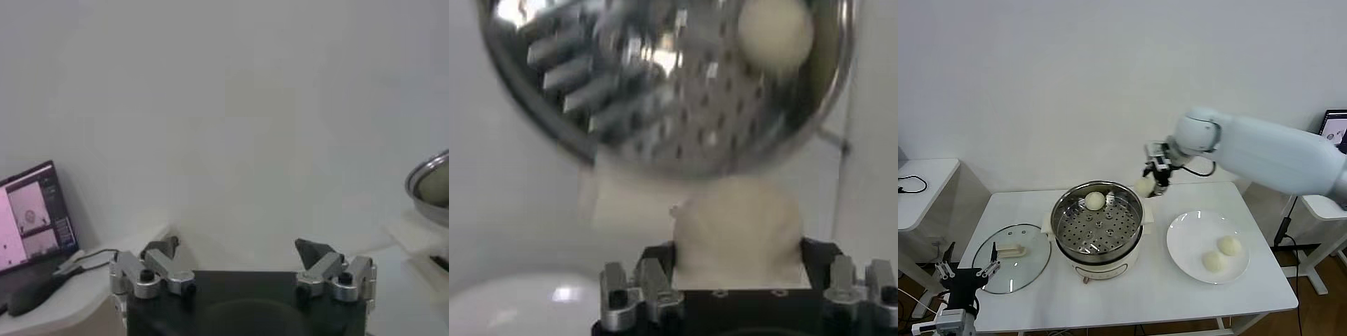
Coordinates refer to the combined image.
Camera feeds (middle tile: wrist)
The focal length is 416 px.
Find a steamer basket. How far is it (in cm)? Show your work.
Pixel: (659, 31)
Edge pixels: (488, 49), (853, 49)
Apparent size = 853 - 488 = 365 px
True size ≈ 29.5 cm
Distance = focal length × true size / apparent size = 416 × 29.5 / 365 = 33.6 cm
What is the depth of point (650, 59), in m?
0.355
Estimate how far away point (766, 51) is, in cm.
37.6
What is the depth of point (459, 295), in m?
0.383
